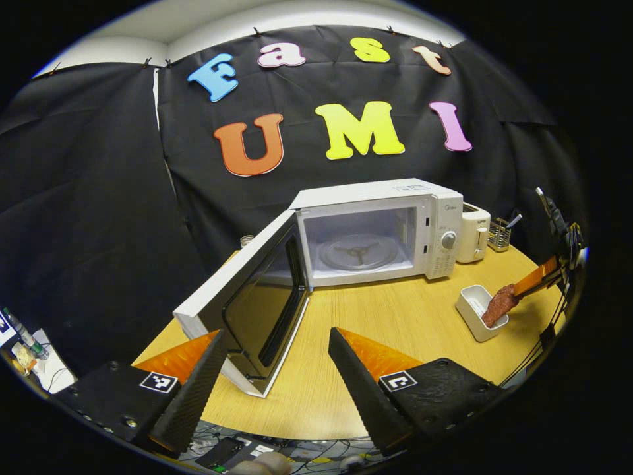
> How far from the camera would you say the point at (212,379) is? Measure in centimetres.
roughly 8.7 centimetres
> Which of the table located at (390,323) and the point at (228,247) is at the front, depth-wise?
the table located at (390,323)
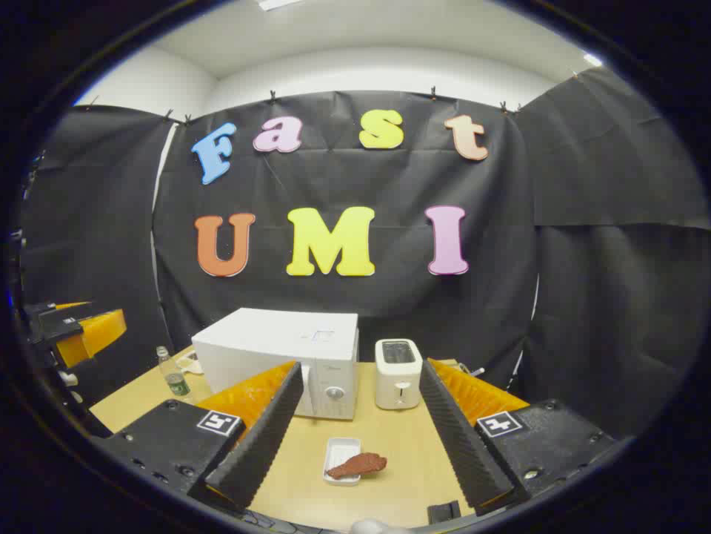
> How far from the camera would you say the white microwave located at (278,348) is? Measure in centimetres.
roughly 47.2 centimetres
> Which of the white toaster located at (397,373) and the small white tray located at (339,451) is at the front, depth-wise?
the small white tray
